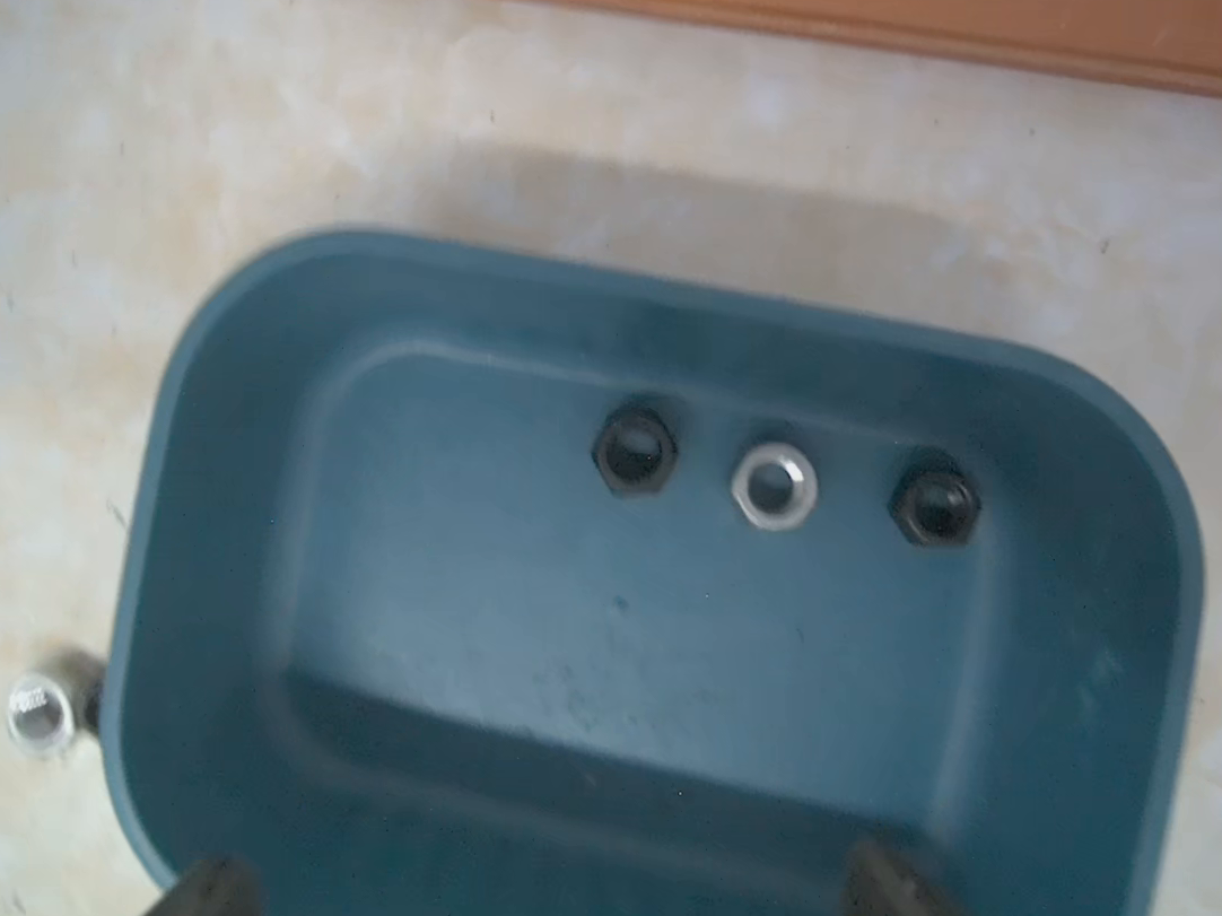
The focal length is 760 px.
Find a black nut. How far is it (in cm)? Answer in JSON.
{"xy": [631, 453], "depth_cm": 23.5}
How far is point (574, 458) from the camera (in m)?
0.242
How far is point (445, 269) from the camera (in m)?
0.187
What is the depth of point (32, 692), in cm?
24.9
